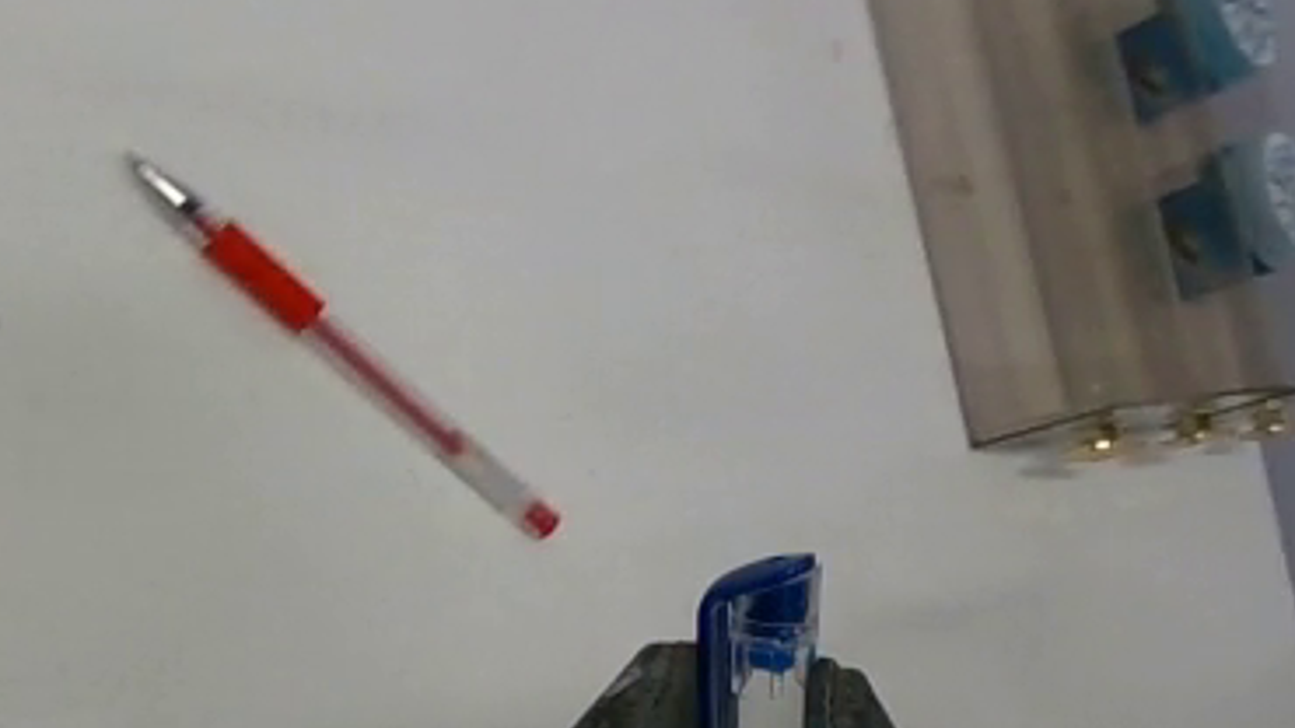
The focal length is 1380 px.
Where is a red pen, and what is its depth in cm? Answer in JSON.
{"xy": [225, 243], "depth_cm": 32.2}
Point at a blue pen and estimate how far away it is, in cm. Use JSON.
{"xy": [754, 614], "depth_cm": 14.2}
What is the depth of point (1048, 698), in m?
0.538
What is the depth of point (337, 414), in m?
0.340
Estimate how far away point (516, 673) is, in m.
0.362
